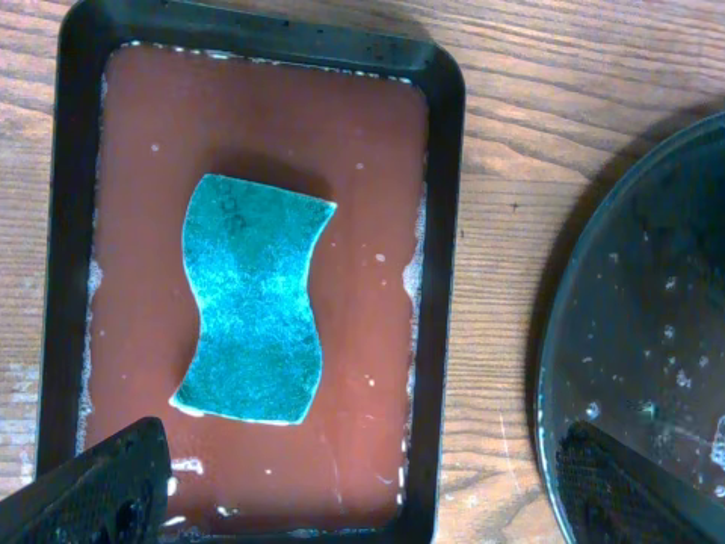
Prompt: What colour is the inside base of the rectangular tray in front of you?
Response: Reddish-brown

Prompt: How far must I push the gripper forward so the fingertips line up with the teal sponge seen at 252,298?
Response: 14.0 centimeters

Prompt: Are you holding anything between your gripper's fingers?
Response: No, there is nothing between your gripper's fingers.

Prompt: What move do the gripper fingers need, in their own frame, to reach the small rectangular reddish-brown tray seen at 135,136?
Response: 11.6 centimeters to the left / 2.5 centimeters up / 18.2 centimeters forward

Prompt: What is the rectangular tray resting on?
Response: The rectangular tray is resting on a wooden surface.

